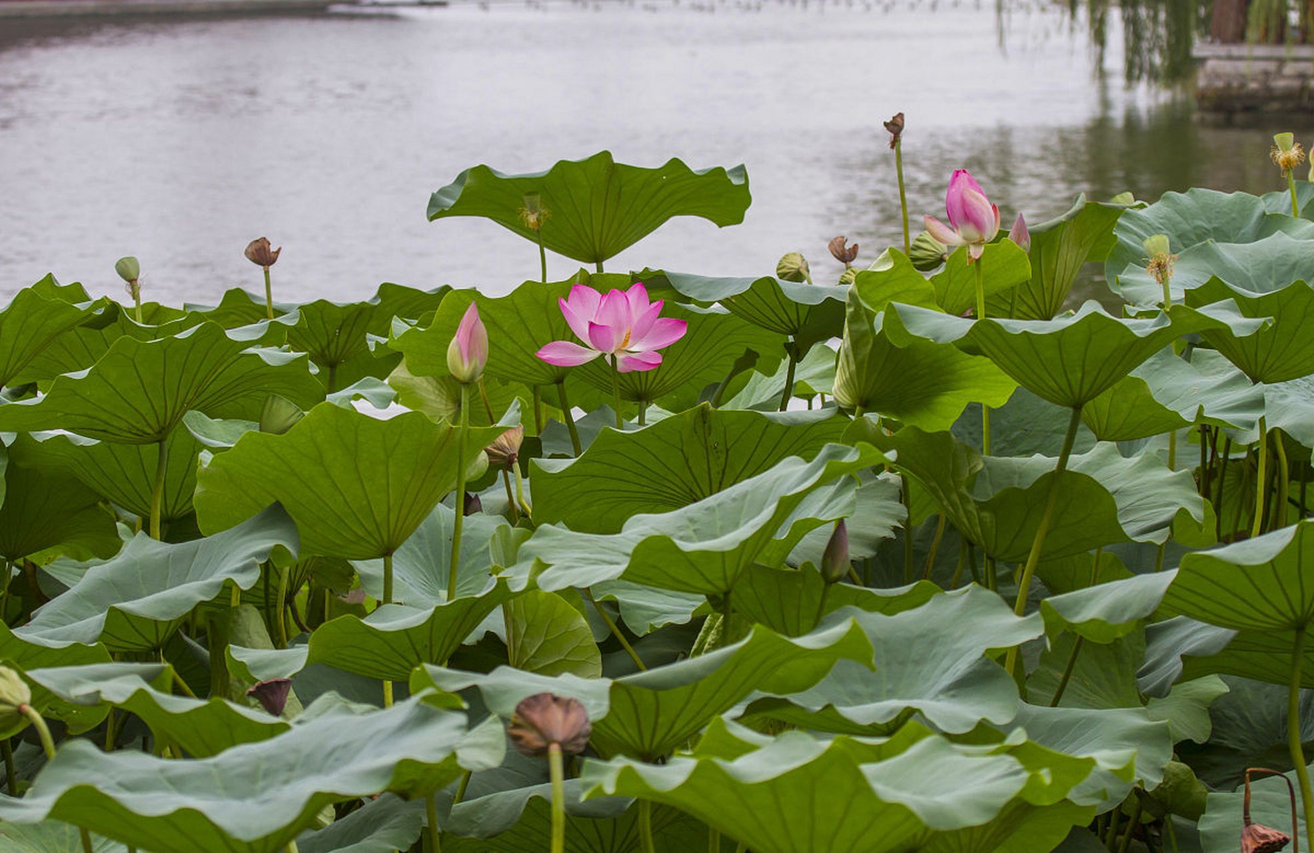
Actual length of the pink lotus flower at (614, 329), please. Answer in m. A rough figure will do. 0.2 m
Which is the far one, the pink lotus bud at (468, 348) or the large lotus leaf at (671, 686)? The pink lotus bud
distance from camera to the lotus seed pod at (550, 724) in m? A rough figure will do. 2.1 m
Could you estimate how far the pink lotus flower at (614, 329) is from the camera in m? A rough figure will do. 3.0 m
